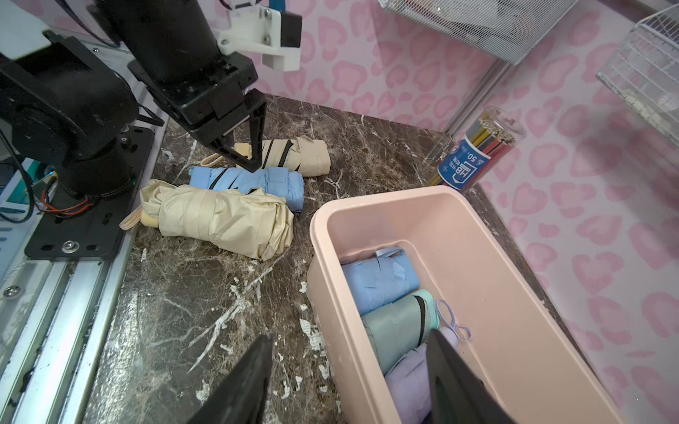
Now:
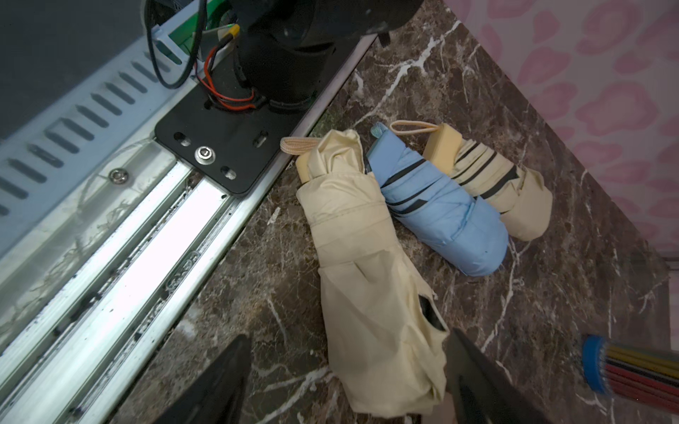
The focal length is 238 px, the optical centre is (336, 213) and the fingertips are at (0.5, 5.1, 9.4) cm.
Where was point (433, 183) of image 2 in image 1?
[237, 176]
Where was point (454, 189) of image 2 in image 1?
[251, 173]
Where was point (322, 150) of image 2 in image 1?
[147, 199]
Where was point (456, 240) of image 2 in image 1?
[268, 193]
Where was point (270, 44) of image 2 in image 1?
[79, 164]
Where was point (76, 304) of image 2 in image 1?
[18, 379]
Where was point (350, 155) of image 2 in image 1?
[162, 188]
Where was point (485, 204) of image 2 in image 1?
[278, 169]
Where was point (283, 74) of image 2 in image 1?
[97, 176]
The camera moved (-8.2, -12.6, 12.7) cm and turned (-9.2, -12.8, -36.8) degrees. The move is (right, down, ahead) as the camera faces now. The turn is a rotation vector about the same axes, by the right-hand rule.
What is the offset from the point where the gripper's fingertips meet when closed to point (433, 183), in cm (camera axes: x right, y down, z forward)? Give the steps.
In image 1: (237, 176)
Lens distortion: small
With the camera's turn undone = (237, 176) rotated by (9.2, 12.8, 36.8) degrees = (341, 104)
Parallax in x = 341 - 433 = -92 px
Pixels from centre = 341 - 336 = 5 px
Depth = (focal length * move right - pixels from centre * move ahead) / parallax = (238 * (-8.2) - 5 * 12.7) / (-92) = (-1951.6 - 63.5) / (-92) = -2015.1 / (-92) = 21.9 cm
Right of the camera ~ 8.8 cm
Down from the camera ~ -2.6 cm
From the fingertips = (right, down, depth) - fingertips = (8.8, -2.6, 21.9) - (0.5, 5.1, 9.4) = (8.3, -7.7, 12.5) cm
Is that point where the fingertips would close? no
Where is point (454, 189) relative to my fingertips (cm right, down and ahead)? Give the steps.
In image 1: (251, 173)
Lens distortion: small
With the camera's turn undone = (251, 173) rotated by (9.2, 12.8, 36.8) degrees = (354, 109)
Parallax in x = 354 - 454 = -100 px
Pixels from centre = 354 - 336 = 18 px
Depth = (focal length * move right - pixels from centre * move ahead) / parallax = (238 * (-8.2) - 18 * 12.7) / (-100) = (-1951.6 - 228.6) / (-100) = -2180.2 / (-100) = 21.8 cm
Right of the camera ~ 10.8 cm
Down from the camera ~ -2.0 cm
From the fingertips = (right, down, depth) - fingertips = (10.8, -2.0, 21.8) - (0.5, 5.1, 9.4) = (10.3, -7.1, 12.4) cm
Is that point where the fingertips would close? no
